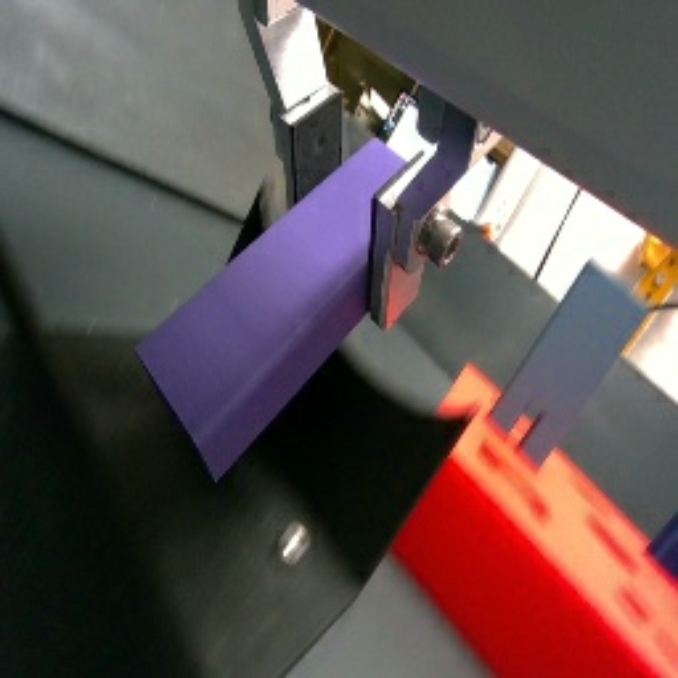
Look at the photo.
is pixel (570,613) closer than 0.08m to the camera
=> No.
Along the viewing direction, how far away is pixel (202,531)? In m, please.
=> Its depth is about 0.131m.
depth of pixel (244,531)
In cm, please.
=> Roughly 14.2cm.
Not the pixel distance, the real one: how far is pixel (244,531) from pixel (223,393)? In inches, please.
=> My estimate is 2.1in.
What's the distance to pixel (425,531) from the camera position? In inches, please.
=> Its depth is about 7.6in.
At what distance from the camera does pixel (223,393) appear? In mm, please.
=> 106mm or so.
